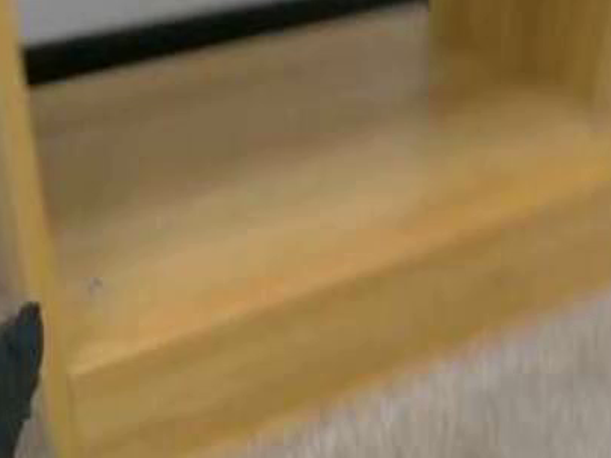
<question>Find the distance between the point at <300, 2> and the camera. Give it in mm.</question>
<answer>roughly 1088 mm</answer>
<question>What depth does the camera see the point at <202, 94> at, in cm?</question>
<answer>roughly 74.7 cm</answer>
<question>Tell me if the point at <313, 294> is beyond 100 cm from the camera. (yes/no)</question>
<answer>no</answer>
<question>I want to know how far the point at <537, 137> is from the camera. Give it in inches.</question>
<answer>roughly 26.8 in</answer>
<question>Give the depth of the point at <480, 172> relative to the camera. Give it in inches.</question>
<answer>roughly 24.8 in</answer>
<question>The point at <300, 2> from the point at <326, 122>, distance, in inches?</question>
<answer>roughly 16.6 in</answer>
